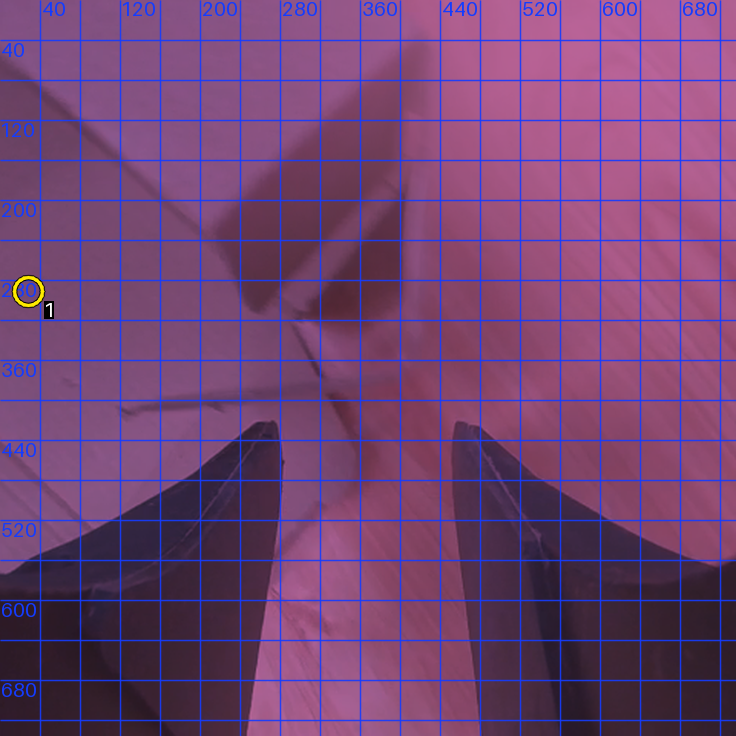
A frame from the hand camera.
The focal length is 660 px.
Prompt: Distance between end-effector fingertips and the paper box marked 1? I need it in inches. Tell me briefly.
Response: Distance is 4.9in.

